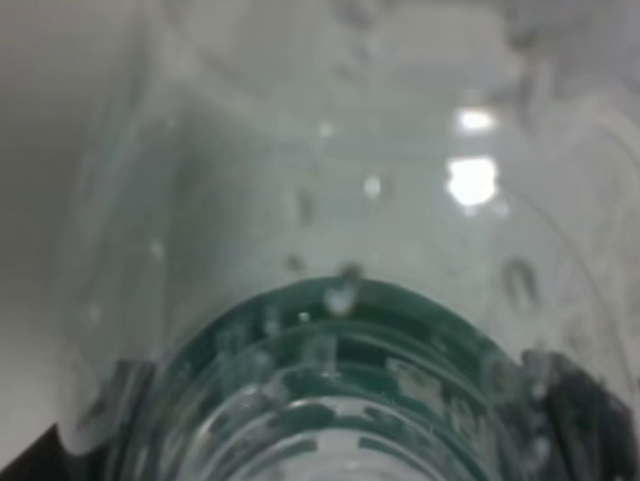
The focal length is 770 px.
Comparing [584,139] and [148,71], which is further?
[584,139]

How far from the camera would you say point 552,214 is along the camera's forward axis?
0.299 metres

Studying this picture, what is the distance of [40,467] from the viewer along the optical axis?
8.7cm

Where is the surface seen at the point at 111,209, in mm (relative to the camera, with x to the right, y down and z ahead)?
(-63, -9, 233)

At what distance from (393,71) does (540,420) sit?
0.629 feet

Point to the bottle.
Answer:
(384,244)

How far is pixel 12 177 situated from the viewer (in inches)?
8.71

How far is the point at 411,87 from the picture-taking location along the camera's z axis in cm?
28.6

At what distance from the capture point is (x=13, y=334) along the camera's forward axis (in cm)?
21.1

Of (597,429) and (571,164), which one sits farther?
(571,164)

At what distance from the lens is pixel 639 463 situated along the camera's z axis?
0.285ft

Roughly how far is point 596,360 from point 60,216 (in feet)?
0.656

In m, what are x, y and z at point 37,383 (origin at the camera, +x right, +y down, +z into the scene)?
(-0.076, 0.039, 0.211)

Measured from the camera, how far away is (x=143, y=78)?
0.246m

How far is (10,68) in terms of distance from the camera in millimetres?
228

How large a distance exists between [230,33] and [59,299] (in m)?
0.106

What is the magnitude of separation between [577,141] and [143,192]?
17.3 centimetres

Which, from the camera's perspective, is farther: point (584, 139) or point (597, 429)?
point (584, 139)
